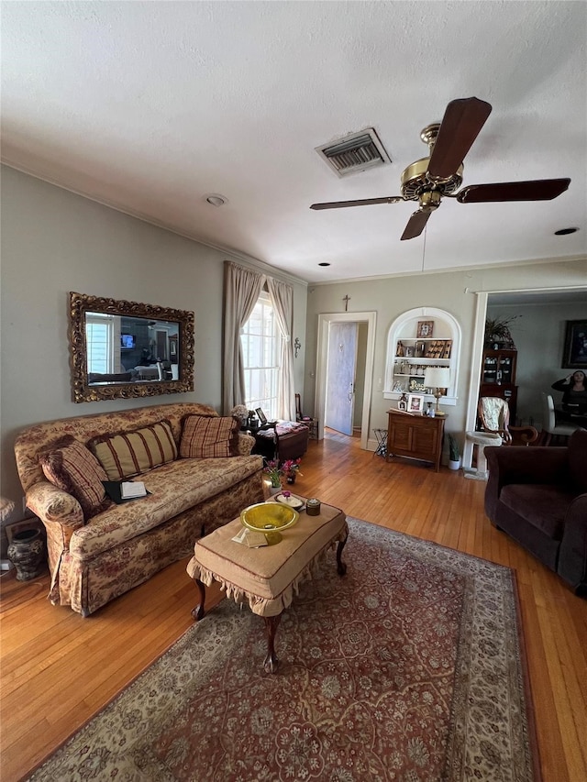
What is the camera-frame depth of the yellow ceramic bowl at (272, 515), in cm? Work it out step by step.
Edge pixels: (240, 519), (298, 514)
Physical size across the view: about 36.1 cm
Size in the image = sqrt((298 - 240)^2 + (519 - 514)^2) = 58 px
Focal length: about 310 px
Distance = focal length * physical size / size in the image = 310 * 36.1 / 58 = 192.9 cm
